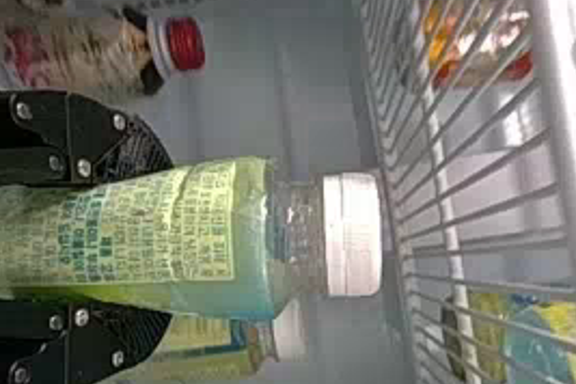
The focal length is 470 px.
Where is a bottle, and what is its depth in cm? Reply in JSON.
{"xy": [208, 240], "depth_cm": 13.3}
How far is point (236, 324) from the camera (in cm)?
29.5
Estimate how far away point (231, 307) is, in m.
0.142
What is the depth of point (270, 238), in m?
0.137
